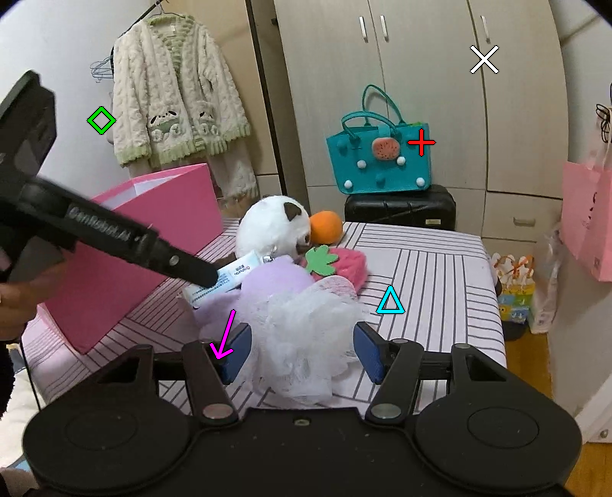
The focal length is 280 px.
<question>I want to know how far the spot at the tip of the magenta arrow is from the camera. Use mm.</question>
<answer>The spot at the tip of the magenta arrow sits 95 mm from the camera.</answer>
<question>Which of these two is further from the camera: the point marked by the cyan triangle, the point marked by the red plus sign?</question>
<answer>In this photo, of the point marked by the cyan triangle and the point marked by the red plus sign, the more distant one is the point marked by the red plus sign.</answer>
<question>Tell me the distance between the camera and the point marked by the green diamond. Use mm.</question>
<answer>Seen from the camera, the point marked by the green diamond lies at a depth of 1135 mm.</answer>
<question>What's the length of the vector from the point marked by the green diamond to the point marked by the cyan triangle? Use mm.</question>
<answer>The Euclidean distance from the point marked by the green diamond to the point marked by the cyan triangle measures 1690 mm.</answer>
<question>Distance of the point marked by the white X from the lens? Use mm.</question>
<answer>The depth of the point marked by the white X is 603 mm.</answer>
